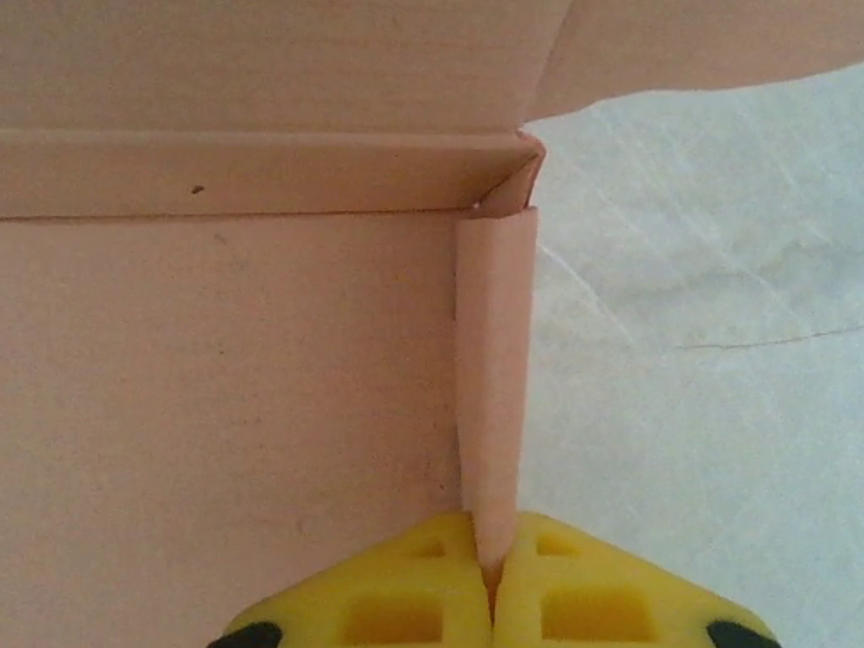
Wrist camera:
(1) The gripper should point straight at the paper box near (x=199, y=381). How far must it move in each in-plane direction?
A: left 4.5 cm; up 1.5 cm
B: right 4.5 cm; up 1.5 cm
Solution: A
(2) Would the paper box near (x=199, y=381) remain out ahead of the end effector after it moves 5 cm forward?
A: No
B: Yes
Solution: A
